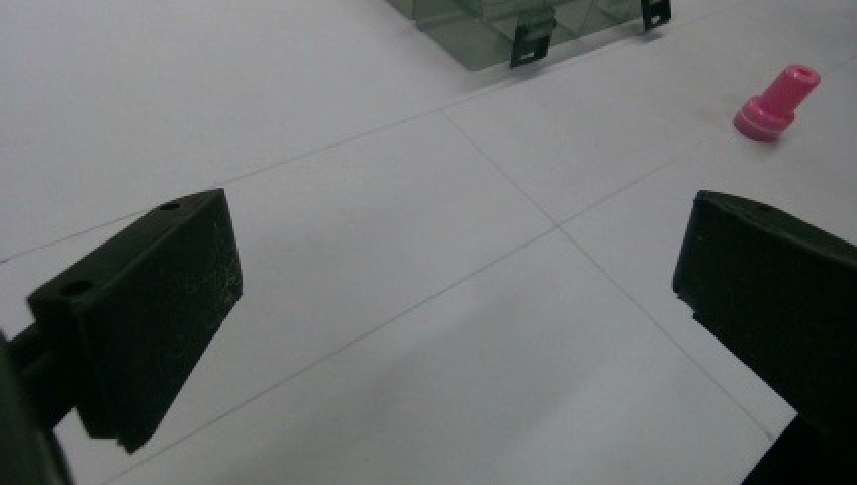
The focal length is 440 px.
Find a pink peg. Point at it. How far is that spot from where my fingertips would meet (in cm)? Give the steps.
Where the fingertips would meet: at (447, 223), depth ≈ 10.8 cm
Pink peg: at (763, 120), depth ≈ 24.7 cm
Forward = object depth - fingertip depth = 24.7 - 10.8 = 13.9 cm
Right of the fingertips ≈ 18.5 cm
Down from the fingertips ≈ -6.5 cm
Total distance = √(forward² + right² + down²) = √(13.9² + 18.5² + (-6.5)²) = 24.0 cm
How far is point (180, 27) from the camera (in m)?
0.256
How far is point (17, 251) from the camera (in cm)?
15.9
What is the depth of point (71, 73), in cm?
22.0
